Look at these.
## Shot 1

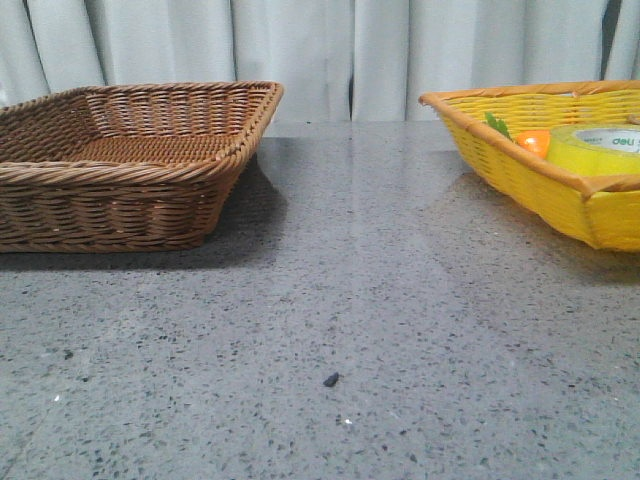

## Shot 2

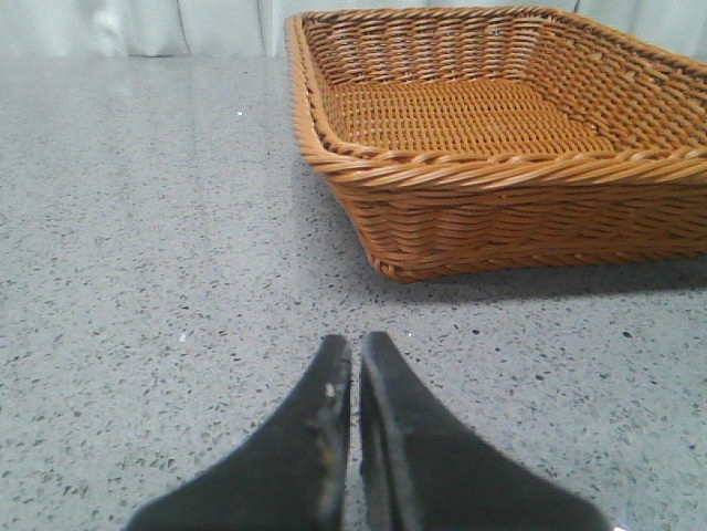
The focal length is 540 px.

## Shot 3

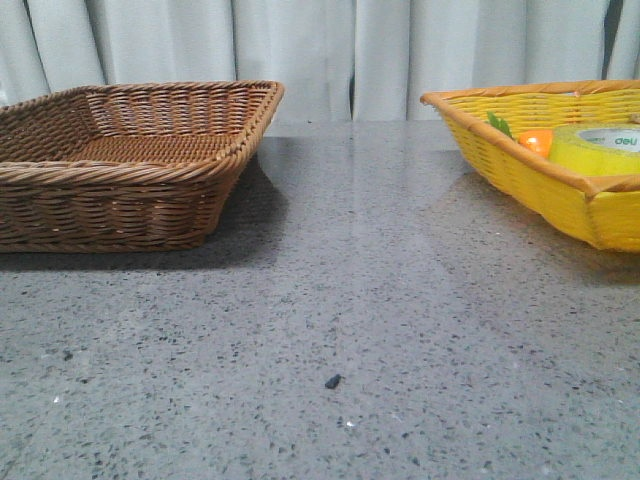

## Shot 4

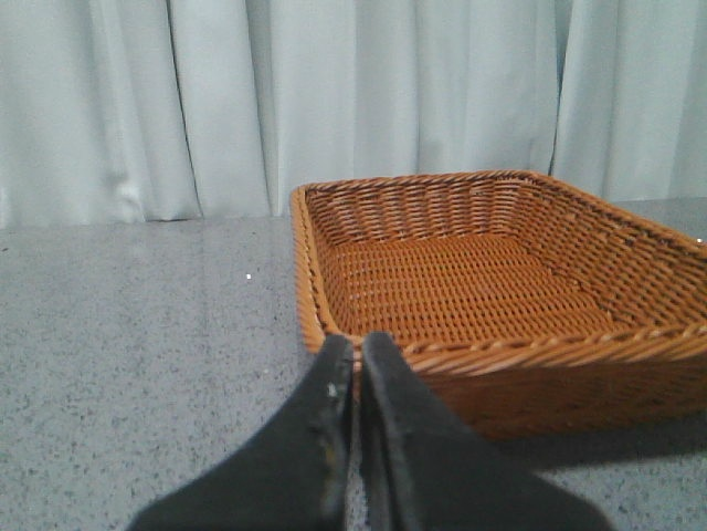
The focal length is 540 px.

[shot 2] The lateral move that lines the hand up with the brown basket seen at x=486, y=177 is 0.046 meters right.
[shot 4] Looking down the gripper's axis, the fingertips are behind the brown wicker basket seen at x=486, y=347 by 0.089 meters.
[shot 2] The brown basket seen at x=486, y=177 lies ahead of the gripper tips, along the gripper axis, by 0.083 meters.
